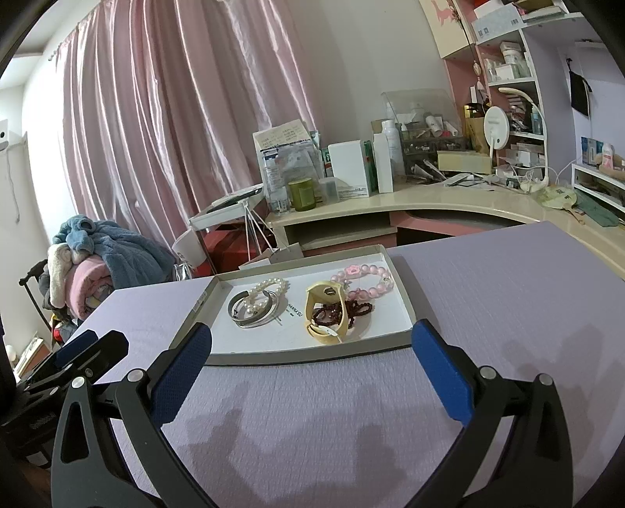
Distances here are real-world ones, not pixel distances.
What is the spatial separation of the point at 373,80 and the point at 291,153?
57.9cm

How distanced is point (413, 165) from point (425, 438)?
0.927 m

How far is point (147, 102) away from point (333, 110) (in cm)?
91.4

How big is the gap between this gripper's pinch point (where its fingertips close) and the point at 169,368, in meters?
0.081

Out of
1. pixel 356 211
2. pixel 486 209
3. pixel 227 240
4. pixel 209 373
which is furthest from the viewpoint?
pixel 227 240

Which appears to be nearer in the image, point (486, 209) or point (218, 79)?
point (486, 209)

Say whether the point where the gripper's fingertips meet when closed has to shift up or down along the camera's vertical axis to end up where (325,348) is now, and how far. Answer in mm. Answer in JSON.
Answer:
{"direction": "down", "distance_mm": 55}

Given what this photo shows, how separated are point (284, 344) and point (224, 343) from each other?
8.9 centimetres

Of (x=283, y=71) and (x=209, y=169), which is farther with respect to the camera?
(x=209, y=169)

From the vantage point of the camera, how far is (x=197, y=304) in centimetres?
34.6

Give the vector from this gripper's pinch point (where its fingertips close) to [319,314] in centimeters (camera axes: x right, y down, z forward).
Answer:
(0.8, 4.0, 16.9)

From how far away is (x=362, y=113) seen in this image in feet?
3.062

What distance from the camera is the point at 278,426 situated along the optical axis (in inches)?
6.91

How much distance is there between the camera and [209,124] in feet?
2.875

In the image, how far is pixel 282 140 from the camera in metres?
0.807

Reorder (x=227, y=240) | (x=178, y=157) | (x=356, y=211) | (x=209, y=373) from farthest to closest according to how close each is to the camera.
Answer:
(x=178, y=157)
(x=227, y=240)
(x=356, y=211)
(x=209, y=373)

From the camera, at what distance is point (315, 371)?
0.740 ft

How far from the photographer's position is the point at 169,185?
0.995 m

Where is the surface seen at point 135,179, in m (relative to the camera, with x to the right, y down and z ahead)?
(-0.928, -0.390, 0.971)

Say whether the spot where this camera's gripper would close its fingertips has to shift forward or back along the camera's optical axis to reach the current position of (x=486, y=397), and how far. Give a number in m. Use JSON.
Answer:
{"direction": "back", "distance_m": 0.082}

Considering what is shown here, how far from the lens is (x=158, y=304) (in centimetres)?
42.4

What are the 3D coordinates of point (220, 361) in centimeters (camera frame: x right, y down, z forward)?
(-10.7, 12.5, 24.7)

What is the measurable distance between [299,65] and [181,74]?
59.6 cm

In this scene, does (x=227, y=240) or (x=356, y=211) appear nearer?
(x=356, y=211)

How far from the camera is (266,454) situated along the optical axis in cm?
14.9

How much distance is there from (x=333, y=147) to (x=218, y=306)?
59.6 centimetres

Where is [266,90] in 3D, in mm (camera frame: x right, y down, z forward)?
(-204, -724, 880)
